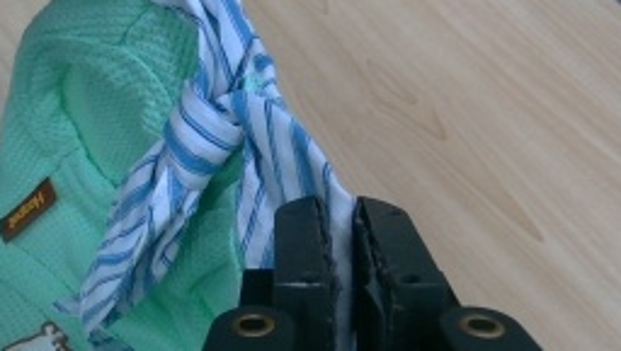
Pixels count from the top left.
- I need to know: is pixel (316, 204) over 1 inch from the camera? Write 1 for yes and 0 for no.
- 1
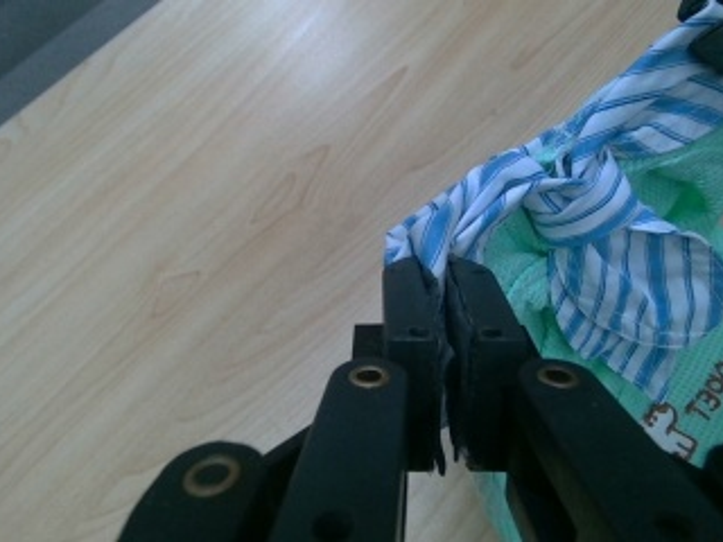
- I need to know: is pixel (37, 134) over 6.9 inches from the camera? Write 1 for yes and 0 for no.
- 1
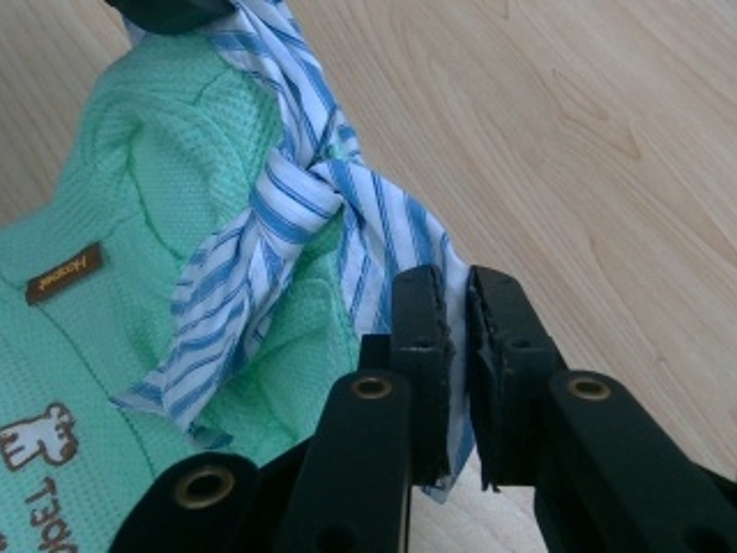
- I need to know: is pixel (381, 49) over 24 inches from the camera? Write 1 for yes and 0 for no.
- 0
